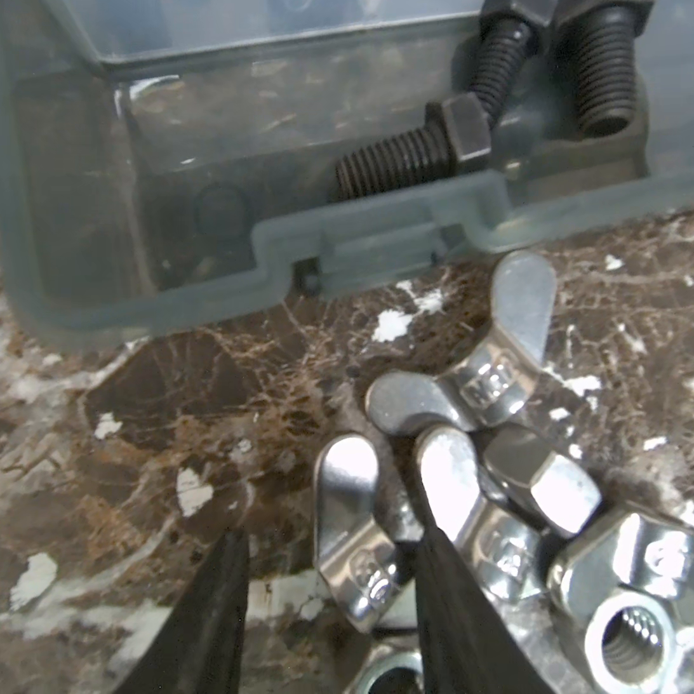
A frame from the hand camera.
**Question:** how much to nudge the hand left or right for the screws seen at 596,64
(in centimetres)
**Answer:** 6.9 right

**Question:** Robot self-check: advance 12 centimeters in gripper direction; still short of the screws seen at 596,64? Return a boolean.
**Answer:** false

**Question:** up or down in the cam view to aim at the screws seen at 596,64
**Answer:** up

